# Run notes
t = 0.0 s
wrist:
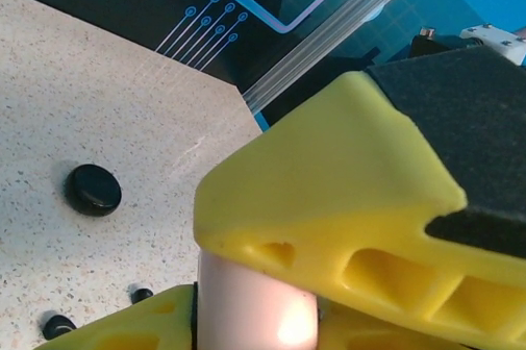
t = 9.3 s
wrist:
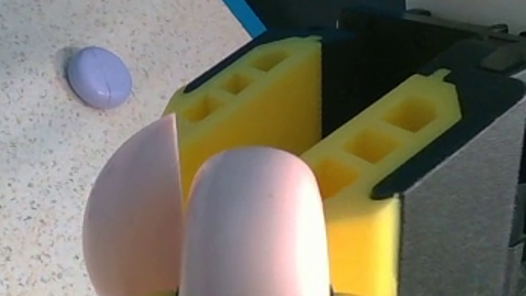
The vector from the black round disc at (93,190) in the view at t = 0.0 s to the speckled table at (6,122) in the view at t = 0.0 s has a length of 9 centimetres.
